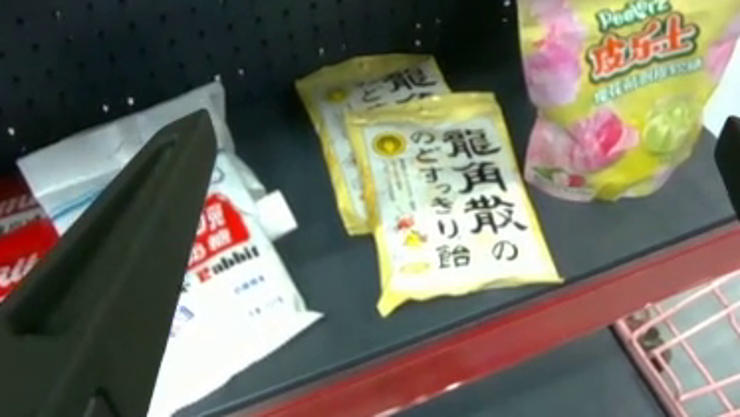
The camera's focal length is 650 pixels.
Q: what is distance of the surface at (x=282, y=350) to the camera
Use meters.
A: Around 0.446 meters.
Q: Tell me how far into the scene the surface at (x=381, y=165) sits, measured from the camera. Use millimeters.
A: It's roughly 505 millimeters from the lens.
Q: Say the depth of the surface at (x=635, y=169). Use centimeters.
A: That's 48.7 centimeters.
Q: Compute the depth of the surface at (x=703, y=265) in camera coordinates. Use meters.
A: 0.499 meters.
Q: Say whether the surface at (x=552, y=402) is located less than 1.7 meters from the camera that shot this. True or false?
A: true
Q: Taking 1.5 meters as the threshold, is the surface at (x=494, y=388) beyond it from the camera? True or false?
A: false
